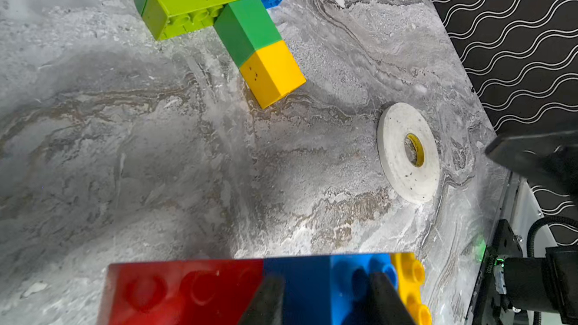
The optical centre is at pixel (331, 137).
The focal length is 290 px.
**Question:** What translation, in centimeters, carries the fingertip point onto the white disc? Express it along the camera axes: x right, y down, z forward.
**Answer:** (10.2, 0.7, 24.9)

